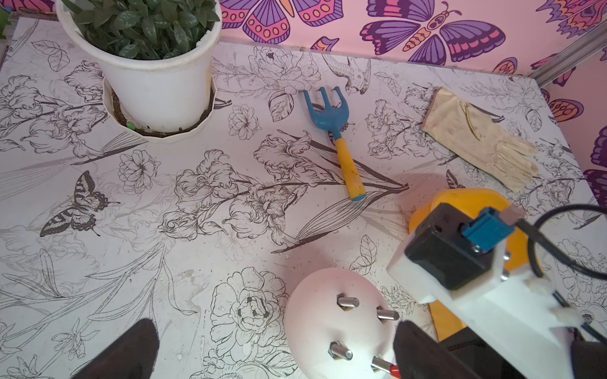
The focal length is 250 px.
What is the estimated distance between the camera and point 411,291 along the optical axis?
0.506ft

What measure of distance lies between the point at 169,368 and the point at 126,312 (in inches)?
3.15

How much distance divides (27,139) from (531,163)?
0.893m

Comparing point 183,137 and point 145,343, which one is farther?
point 183,137

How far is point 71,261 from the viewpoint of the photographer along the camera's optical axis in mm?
269

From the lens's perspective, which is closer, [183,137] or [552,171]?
[183,137]

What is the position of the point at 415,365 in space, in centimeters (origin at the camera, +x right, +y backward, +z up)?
(3.8, -8.9, -5.7)

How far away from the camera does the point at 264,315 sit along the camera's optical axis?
31.6 centimetres

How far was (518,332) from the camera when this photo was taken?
0.432 feet

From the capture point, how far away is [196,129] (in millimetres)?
364

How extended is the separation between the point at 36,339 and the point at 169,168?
0.234 m

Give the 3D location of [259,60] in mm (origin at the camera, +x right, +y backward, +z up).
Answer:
(-86, -470, 232)

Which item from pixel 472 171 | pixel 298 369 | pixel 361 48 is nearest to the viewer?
pixel 298 369

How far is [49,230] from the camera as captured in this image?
27.3cm

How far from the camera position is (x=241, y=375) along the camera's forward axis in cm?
28.5

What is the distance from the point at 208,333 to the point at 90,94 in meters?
0.375

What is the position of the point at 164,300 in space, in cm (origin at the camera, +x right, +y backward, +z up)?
(-17.4, -28.7, -13.0)

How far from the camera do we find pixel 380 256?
1.304 feet

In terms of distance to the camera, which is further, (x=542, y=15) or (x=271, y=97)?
(x=542, y=15)

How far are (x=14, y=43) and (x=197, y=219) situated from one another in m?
0.394

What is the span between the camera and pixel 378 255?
397 mm

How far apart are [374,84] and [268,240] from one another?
384 mm

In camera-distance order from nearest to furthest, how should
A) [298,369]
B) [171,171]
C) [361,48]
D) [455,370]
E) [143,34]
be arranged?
[455,370] < [143,34] < [298,369] < [171,171] < [361,48]
